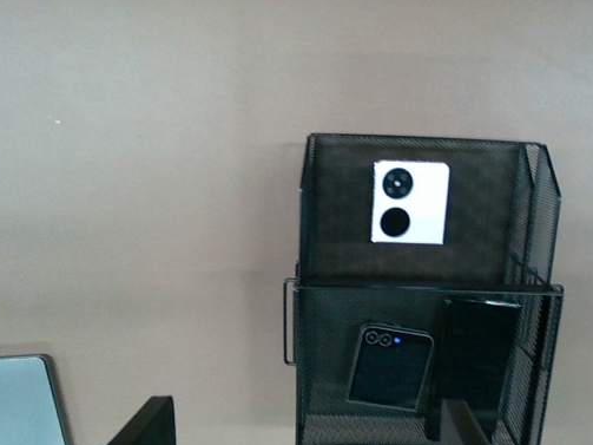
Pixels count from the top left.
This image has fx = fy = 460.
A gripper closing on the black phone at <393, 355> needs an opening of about 72 millimetres.
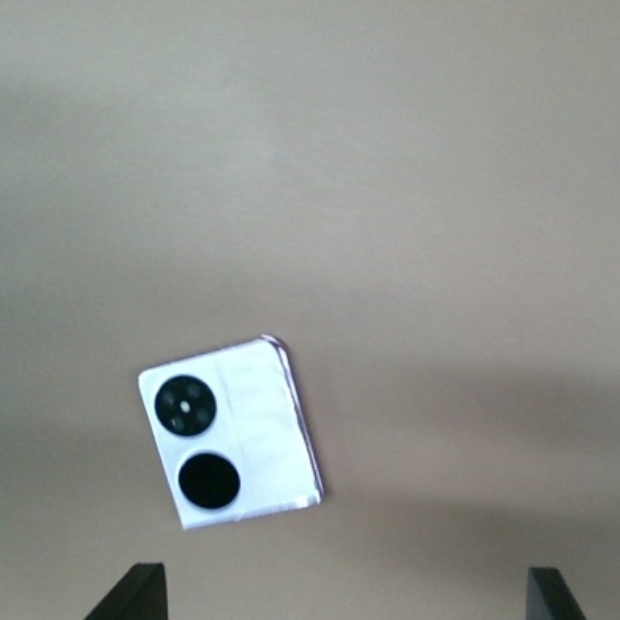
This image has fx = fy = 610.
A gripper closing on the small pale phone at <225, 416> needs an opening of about 77 millimetres.
